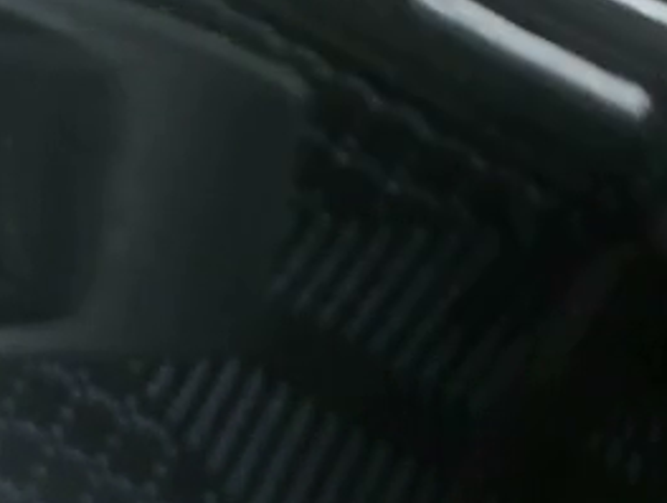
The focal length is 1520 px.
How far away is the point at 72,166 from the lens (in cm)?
10.7

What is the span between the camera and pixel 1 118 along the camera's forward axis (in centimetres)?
10.7

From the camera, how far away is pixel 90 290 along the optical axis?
10.7cm

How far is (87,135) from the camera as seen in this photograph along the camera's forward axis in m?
0.107

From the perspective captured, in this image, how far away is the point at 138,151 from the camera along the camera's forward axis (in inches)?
4.24

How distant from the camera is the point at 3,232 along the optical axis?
108 mm
